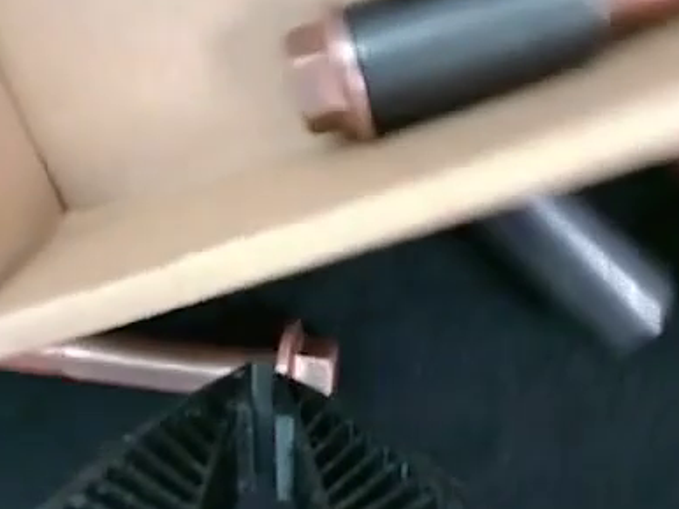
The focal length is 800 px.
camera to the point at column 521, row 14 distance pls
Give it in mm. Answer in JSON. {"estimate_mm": 121}
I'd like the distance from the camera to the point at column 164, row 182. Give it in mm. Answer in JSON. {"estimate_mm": 145}
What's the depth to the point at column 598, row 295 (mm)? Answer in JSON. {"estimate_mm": 139}
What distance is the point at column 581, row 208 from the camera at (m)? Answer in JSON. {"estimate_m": 0.138}
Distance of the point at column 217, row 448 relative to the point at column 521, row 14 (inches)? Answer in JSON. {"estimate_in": 3.0}
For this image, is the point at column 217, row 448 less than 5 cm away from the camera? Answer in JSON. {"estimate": false}
